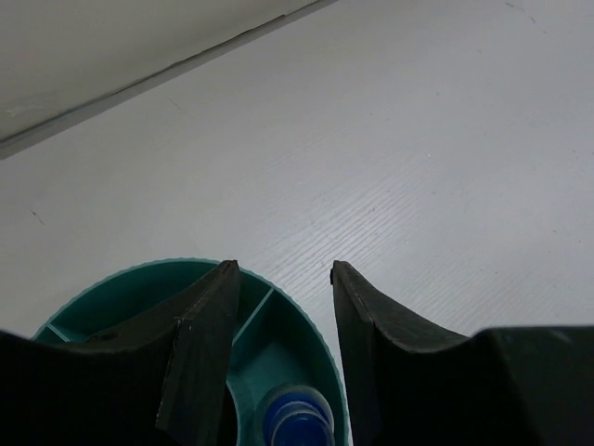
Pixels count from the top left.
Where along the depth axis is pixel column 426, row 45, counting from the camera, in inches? Approx. 15.3 inches.
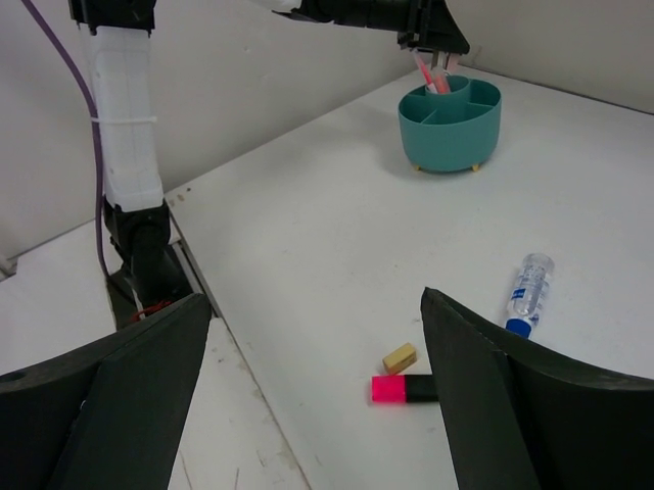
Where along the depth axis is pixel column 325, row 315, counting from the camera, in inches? Approx. 19.0 inches.
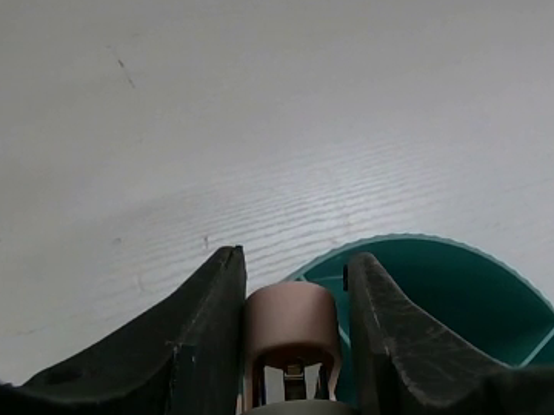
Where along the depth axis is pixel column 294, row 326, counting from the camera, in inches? Approx. 4.7 inches.
